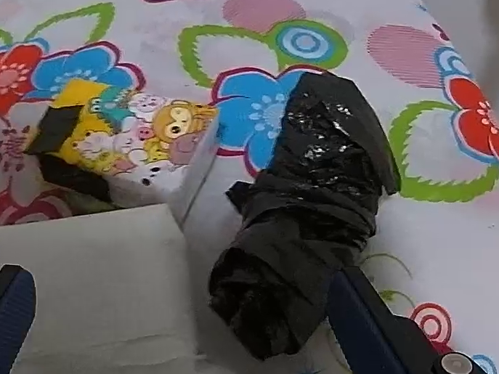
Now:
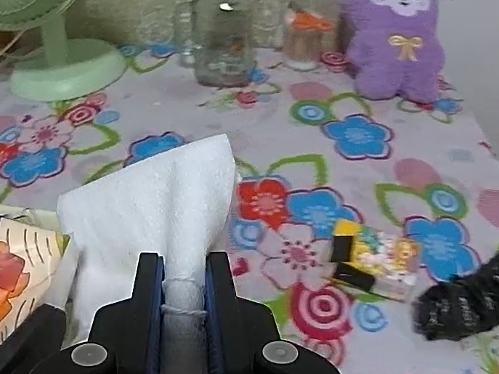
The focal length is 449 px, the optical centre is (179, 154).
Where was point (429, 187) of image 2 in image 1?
[279, 25]
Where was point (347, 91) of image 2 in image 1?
out of view
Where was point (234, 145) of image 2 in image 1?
[1, 12]
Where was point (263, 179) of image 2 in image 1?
[16, 46]
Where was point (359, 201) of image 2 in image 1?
[147, 55]
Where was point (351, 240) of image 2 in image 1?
[78, 112]
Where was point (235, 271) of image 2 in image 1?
out of view
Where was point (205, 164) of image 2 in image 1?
moved
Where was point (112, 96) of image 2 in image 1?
out of view
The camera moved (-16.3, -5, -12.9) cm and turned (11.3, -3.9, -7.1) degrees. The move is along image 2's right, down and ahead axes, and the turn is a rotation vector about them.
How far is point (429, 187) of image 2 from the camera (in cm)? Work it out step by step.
Same point in image 1: (279, 25)
Lens distortion: too large to triangulate
Estimated depth ≈ 39.8 cm
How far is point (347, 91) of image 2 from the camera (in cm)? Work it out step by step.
Same point in image 1: out of view, so can't triangulate
Estimated depth ≈ 55.3 cm
